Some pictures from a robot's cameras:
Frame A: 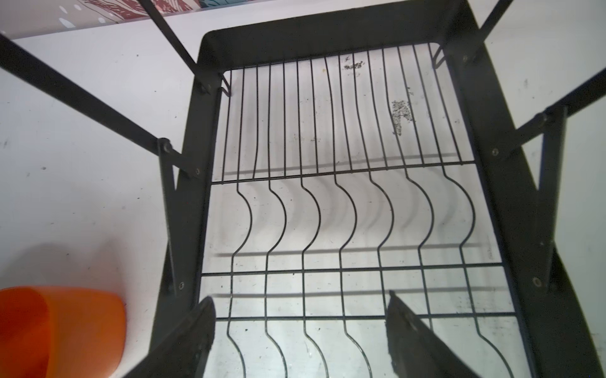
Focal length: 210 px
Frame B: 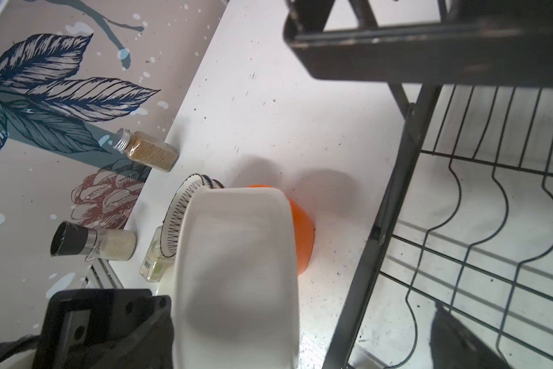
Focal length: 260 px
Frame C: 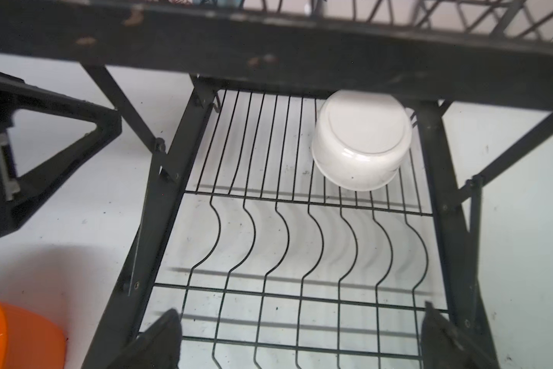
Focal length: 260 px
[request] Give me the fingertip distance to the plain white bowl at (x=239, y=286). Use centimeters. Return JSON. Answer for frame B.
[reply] {"result_cm": 3.2}
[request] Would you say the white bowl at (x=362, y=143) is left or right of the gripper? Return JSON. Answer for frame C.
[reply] {"result": "right"}
